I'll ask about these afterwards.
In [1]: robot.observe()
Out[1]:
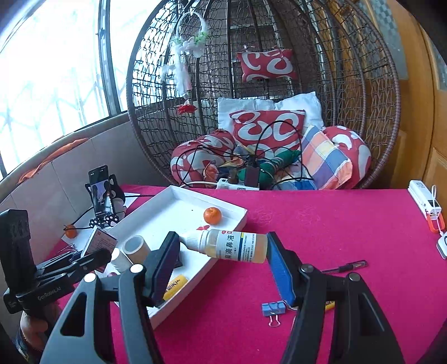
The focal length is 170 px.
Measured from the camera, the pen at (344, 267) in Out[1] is 0.22 metres away.
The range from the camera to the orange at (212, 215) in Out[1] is 0.37 metres.
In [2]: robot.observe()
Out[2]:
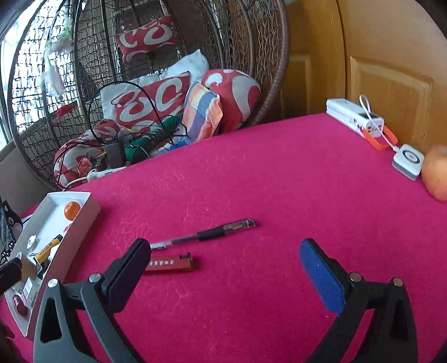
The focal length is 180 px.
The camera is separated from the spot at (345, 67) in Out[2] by 0.32 metres.
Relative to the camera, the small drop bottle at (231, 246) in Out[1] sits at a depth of 0.11 metres.
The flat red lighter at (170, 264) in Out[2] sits 0.16 metres from the camera.
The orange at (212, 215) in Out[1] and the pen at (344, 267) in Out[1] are 0.29 metres apart.
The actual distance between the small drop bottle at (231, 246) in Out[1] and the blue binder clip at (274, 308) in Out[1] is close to 0.17 metres.
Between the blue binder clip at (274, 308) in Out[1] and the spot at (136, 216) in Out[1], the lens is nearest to the blue binder clip at (274, 308) in Out[1].
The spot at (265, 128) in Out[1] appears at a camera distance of 0.78 metres.
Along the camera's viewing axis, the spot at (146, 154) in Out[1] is 0.56 metres out.
